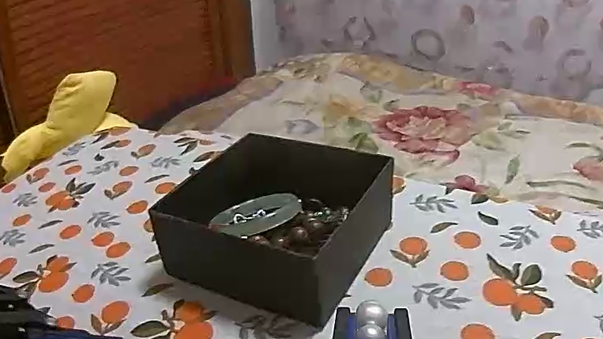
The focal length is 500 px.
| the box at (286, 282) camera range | 28.3cm |
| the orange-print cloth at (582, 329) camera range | 29.0cm |
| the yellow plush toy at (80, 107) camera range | 66.4cm |
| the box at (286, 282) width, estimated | 14.5cm |
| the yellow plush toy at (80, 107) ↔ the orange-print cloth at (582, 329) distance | 72.9cm |
